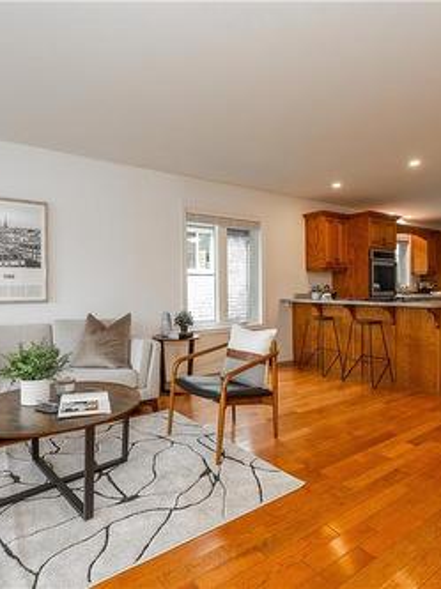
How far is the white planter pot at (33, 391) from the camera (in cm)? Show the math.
Endpoints: (19, 390), (51, 390)
Physical size ~ 18.2 cm
Size in the image = 51 - 19 = 32 px
Focal length ~ 380 px
Distance = focal length * physical size / size in the image = 380 * 18.2 / 32 = 216.1 cm
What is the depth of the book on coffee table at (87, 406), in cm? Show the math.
Endpoints: (57, 406), (110, 401)
Physical size ~ 29.0 cm
Size in the image = sqrt((110 - 57)**2 + (406 - 401)**2) = 53 px
Distance = focal length * physical size / size in the image = 380 * 29.0 / 53 = 207.9 cm
